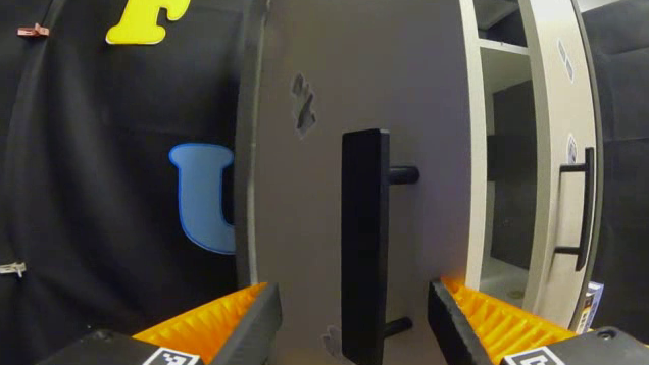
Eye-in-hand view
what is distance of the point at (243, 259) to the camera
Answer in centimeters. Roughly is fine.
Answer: 35cm.
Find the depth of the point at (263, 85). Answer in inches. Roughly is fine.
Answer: 13in.
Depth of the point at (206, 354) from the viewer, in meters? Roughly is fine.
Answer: 0.09m.
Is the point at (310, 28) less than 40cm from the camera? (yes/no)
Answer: Yes.
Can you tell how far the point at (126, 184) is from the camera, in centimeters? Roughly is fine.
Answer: 70cm.
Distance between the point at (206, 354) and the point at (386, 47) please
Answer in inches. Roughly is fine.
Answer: 8in.
